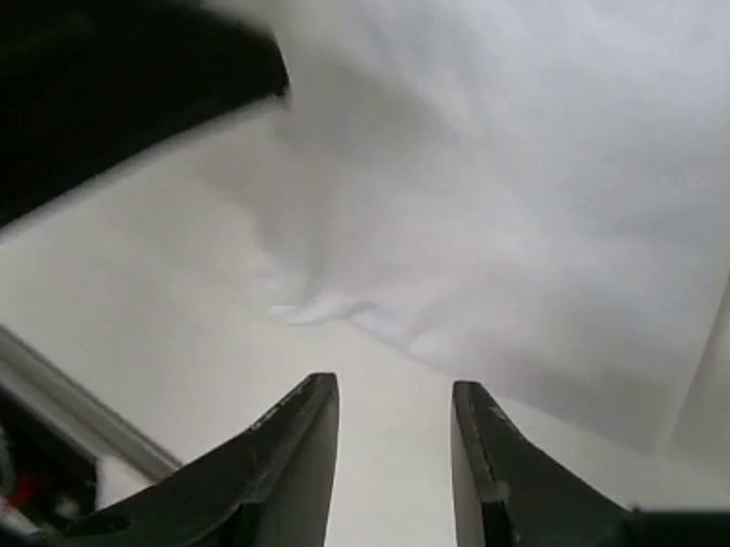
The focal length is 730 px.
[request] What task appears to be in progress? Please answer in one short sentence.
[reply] The robot appears to be handling a white cloth, possibly to fold or straighten it, although the exact task is not certain.
[request] In three-dimensional space, how far apart are the spot @ (571, 104) and the spot at (666, 134) in cm? A rough figure will do. Digits only.
[reply] 3
[request] Out of the spot at (199, 534) and the spot at (666, 134), which is closer in?
[reply] spot at (199, 534)
[request] How far back is the spot at (354, 534) relative to the spot at (464, 280), as seen by the camera in cm? A rough figure will do. Digits only.
[reply] 7
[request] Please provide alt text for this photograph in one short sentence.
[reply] Two dark gripper fingers point toward a white cloth lying on a pale, flat surface.
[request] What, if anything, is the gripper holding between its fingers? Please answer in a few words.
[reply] Nothing.
[request] Of the spot at (19, 401) and the spot @ (571, 104), which is a longer way from the camera?
[reply] spot at (19, 401)
